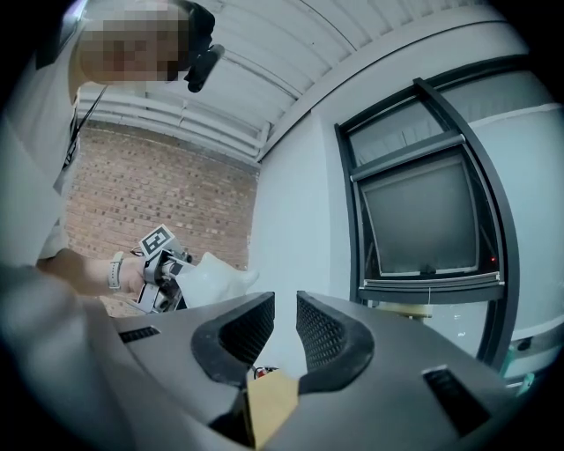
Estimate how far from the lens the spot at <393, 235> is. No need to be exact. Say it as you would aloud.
eighty-one centimetres
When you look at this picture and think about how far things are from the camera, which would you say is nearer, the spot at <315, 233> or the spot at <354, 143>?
the spot at <315, 233>
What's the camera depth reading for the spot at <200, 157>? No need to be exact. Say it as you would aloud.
one hundred thirty-seven centimetres
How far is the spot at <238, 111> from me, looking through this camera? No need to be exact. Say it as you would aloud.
one hundred thirty-one centimetres
